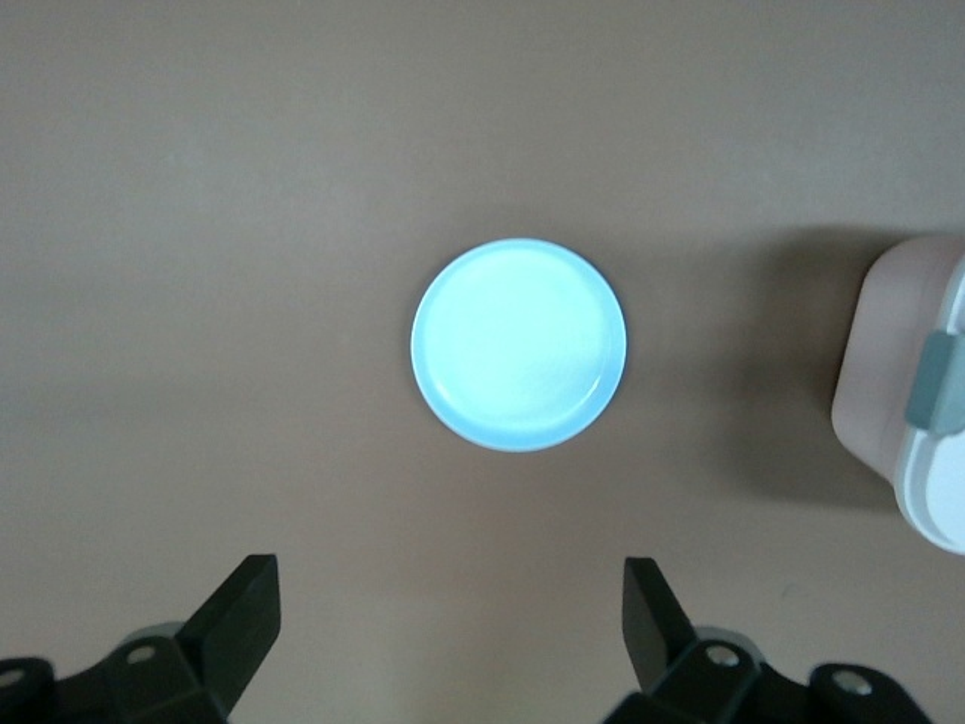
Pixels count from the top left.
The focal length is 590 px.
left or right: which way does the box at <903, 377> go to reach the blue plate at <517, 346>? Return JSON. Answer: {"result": "left"}
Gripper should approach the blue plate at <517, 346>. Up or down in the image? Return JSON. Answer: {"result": "up"}
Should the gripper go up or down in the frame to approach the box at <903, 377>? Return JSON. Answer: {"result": "up"}
